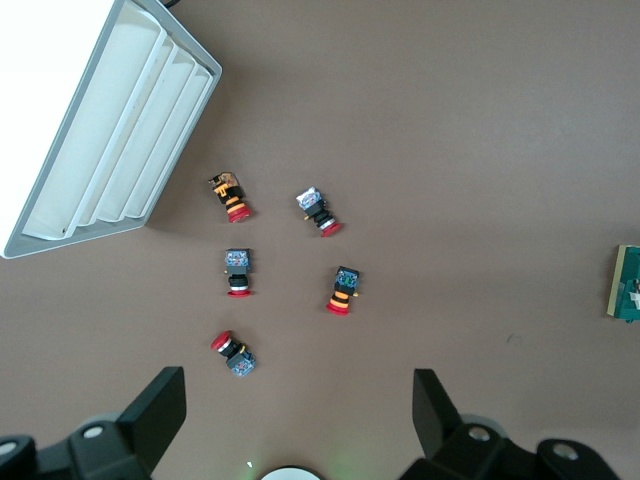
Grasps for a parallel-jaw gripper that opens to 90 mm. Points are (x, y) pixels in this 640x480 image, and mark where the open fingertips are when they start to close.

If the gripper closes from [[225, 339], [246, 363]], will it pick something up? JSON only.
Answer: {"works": false, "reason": "too_narrow"}

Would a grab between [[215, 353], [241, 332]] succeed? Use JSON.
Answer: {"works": true}

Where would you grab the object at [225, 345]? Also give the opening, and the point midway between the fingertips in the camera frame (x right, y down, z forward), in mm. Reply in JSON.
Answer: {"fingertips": [[223, 360], [248, 342]], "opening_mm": 56, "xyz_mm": [-150, 185, 667]}

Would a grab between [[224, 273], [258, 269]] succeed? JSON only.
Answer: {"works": true}

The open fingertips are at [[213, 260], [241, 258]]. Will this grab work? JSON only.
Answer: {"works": false, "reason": "finger_hits_object"}

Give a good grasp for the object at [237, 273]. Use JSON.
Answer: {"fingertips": [[224, 272], [256, 272]]}

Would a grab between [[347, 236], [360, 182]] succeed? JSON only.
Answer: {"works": false, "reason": "misses"}

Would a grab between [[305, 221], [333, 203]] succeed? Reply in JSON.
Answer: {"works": true}

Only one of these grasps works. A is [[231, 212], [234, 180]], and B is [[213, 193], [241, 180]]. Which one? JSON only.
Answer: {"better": "B", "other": "too_narrow"}

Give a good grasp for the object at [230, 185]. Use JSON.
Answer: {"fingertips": [[219, 203], [246, 189]]}

